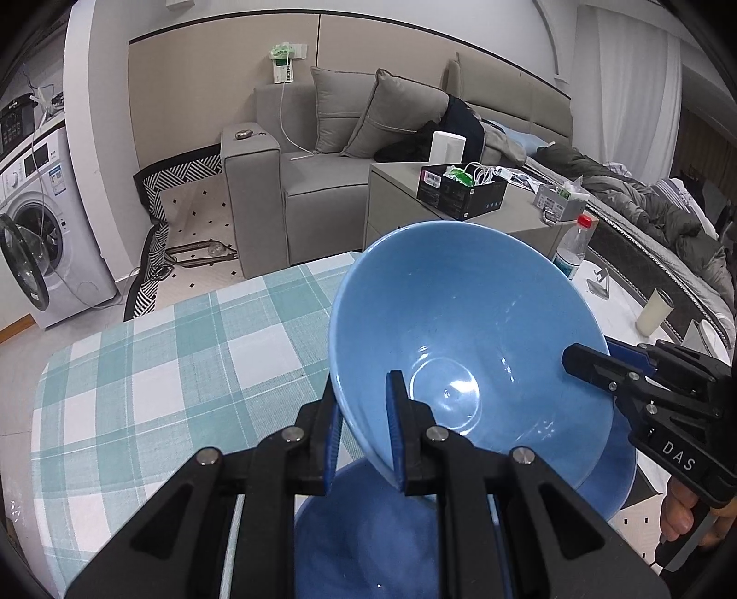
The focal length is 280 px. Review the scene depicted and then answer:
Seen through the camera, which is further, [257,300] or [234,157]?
[234,157]

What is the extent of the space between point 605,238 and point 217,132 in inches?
80.96

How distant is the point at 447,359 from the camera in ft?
0.643

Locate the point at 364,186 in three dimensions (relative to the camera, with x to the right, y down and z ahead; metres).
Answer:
(-0.010, -0.436, 0.966)

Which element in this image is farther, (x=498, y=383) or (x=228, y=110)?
(x=228, y=110)

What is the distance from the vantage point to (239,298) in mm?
382

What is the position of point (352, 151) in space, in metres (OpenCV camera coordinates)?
(-0.066, -0.719, 1.176)

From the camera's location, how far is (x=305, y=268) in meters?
0.438

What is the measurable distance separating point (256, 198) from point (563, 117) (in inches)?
120.30

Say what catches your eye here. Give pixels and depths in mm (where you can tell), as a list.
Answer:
- light blue bowl (465,341): 196 mm
- washing machine (41,221)
- sofa (299,175): 986 mm
- darker blue bowl (369,530): 176 mm
- green-checked tablecloth (161,368): 284 mm

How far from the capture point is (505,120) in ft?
5.439

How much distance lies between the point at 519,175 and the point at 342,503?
111.1 cm

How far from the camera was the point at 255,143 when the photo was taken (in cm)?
76.3

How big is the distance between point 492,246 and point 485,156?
4.022 ft

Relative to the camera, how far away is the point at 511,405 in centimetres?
17.1

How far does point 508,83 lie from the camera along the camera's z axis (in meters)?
1.452

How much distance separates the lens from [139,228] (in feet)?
3.430

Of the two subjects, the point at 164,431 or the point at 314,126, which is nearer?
the point at 164,431
